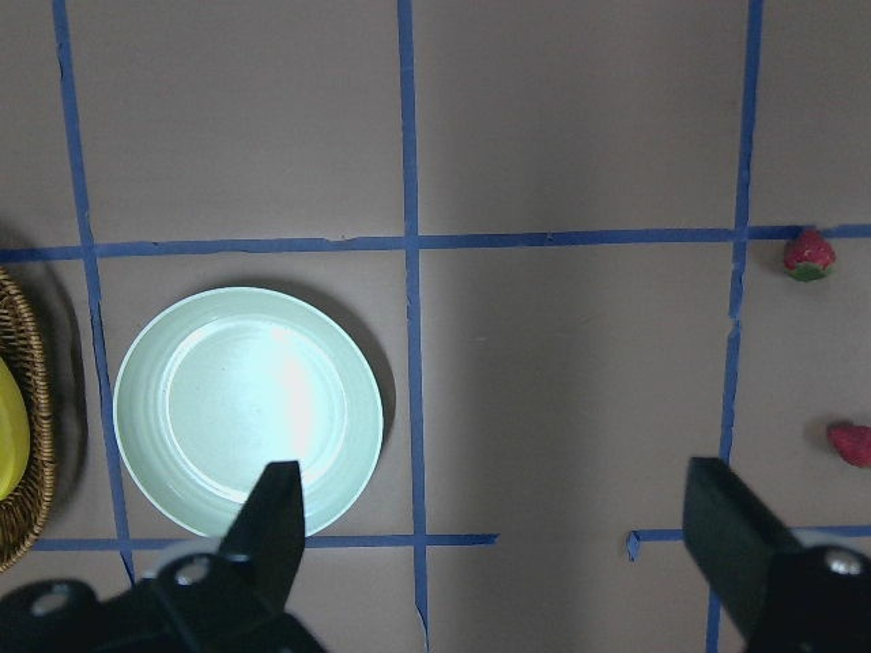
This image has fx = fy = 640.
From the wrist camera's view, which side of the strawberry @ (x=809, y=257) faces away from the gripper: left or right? right
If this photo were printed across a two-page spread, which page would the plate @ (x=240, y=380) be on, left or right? left
